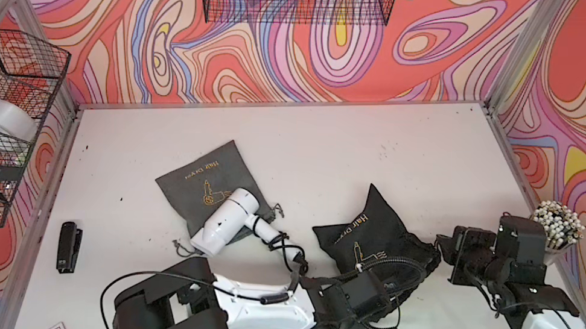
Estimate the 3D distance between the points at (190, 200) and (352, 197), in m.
0.38
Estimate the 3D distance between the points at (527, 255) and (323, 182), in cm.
48.6
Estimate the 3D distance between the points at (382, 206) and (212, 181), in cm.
38.8
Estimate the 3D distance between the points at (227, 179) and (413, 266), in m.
0.51
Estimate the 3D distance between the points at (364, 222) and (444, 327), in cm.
24.7
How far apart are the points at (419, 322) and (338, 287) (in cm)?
29.4
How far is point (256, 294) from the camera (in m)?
0.54
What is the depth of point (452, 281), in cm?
76.6
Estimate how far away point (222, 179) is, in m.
1.05
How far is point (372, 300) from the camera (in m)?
0.67
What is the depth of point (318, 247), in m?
0.95
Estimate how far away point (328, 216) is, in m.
1.00
